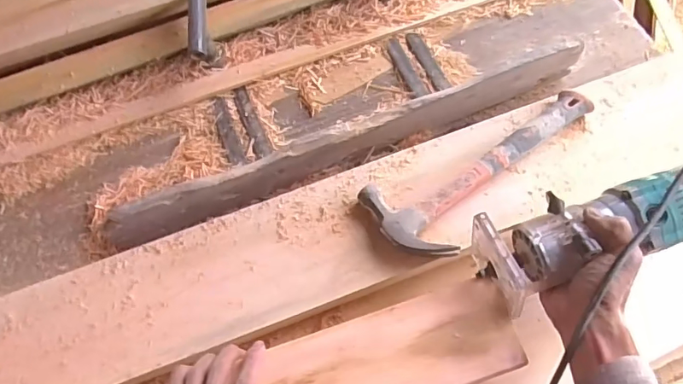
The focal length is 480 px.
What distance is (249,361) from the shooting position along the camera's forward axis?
1.525ft

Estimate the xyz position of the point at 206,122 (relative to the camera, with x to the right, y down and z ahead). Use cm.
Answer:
(-20.4, -10.5, 72.6)

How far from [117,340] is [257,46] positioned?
0.472 m

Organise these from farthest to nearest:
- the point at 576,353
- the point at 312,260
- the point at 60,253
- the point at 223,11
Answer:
1. the point at 223,11
2. the point at 60,253
3. the point at 312,260
4. the point at 576,353

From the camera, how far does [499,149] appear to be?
1.979 ft

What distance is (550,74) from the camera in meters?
0.707

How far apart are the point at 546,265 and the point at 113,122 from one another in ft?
2.050

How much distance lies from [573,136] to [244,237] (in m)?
0.447

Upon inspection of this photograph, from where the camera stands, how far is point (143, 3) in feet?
2.270

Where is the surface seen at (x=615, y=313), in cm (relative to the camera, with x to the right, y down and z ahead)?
(25.0, 11.1, 43.9)

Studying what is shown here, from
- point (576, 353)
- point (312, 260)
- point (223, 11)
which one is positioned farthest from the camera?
point (223, 11)

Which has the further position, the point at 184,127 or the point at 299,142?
the point at 184,127

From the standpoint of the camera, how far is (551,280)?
1.551 ft

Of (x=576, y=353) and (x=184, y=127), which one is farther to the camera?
(x=184, y=127)

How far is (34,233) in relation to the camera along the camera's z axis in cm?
66.5

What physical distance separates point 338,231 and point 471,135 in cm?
21.9

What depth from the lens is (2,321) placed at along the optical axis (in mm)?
576

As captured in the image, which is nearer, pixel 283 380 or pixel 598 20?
pixel 283 380

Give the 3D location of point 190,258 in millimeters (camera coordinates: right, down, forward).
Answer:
(-187, 83, 596)

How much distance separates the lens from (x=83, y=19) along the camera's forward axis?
0.692 meters

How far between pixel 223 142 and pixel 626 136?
1.818 ft

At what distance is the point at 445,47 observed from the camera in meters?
0.767

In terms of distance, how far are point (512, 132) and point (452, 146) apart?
0.259 ft
